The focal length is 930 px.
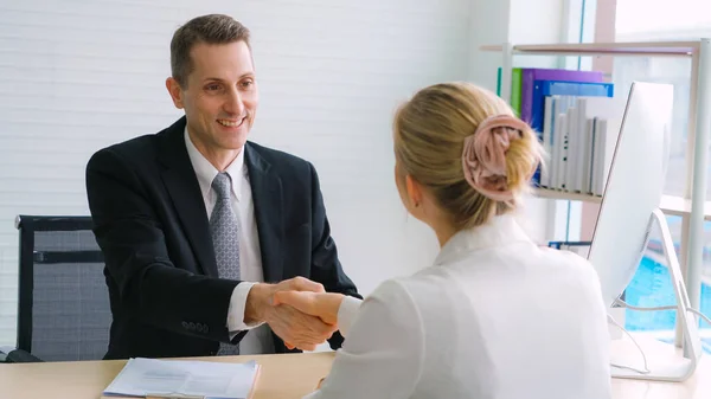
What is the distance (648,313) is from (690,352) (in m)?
1.41

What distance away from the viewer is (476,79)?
4129 millimetres

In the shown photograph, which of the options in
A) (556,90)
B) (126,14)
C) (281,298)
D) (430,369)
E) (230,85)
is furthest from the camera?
(126,14)

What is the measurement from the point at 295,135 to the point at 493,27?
3.19 ft

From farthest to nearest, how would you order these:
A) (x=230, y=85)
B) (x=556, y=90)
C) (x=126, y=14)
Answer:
(x=126, y=14) > (x=556, y=90) > (x=230, y=85)

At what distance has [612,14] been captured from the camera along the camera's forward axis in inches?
149

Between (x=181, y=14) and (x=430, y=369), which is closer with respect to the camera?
(x=430, y=369)

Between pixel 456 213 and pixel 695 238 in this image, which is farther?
pixel 695 238

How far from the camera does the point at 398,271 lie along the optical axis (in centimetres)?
421

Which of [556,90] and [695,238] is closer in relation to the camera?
[695,238]

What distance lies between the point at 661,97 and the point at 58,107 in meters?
2.38

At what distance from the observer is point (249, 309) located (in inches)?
81.4

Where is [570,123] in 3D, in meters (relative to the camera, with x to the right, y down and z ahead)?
(0.66, -0.23, 2.85)

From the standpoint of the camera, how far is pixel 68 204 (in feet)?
12.2

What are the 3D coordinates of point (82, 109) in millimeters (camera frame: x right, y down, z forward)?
(-1080, -356, 3674)

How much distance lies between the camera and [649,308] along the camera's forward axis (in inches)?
91.4

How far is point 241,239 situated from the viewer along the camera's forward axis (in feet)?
7.84

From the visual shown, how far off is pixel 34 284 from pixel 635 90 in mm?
1639

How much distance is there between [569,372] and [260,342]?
3.75 feet

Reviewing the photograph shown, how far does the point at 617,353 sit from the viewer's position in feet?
8.09

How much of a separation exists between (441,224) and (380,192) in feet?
8.84

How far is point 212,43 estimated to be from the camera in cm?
239

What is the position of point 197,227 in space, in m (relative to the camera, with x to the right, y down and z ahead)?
(-0.39, 0.07, 2.29)
